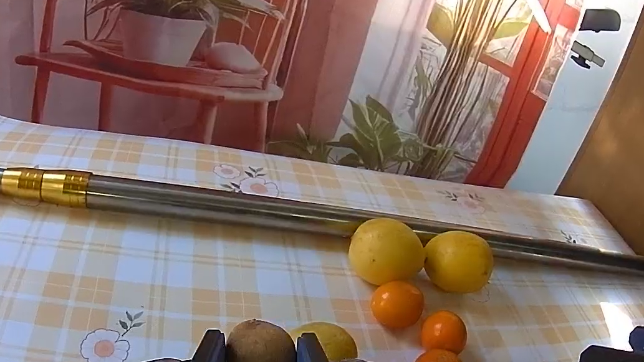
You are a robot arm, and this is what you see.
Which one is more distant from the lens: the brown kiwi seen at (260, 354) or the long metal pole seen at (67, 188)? long metal pole
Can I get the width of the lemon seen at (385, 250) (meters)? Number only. 0.059
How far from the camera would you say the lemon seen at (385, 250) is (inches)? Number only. 13.5
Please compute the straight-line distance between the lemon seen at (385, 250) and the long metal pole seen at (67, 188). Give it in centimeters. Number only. 25.5
